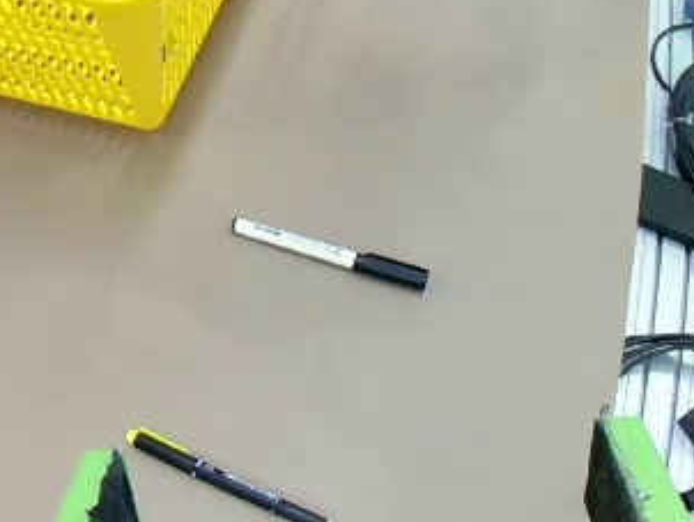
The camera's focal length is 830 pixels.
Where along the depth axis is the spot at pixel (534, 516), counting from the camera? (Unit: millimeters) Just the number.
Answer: 489
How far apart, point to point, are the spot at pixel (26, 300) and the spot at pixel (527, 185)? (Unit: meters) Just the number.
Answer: 0.362
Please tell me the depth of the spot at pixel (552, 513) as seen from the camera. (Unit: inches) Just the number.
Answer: 19.3
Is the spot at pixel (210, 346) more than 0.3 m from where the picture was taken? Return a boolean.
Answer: True
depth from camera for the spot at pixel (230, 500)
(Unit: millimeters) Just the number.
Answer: 484
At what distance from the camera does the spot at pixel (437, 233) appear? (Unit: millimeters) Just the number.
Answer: 574
